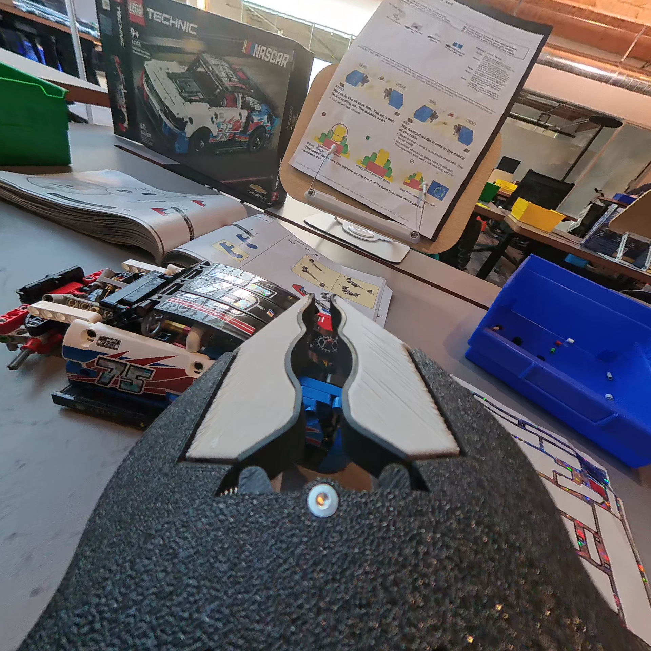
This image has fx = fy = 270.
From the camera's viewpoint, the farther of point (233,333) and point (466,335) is point (466,335).
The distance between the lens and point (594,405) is 0.265 m.
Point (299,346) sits 0.100 m from the camera.
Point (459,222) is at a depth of 0.474 m.
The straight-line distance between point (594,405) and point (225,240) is 0.431 m.
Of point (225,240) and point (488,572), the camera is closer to point (488,572).
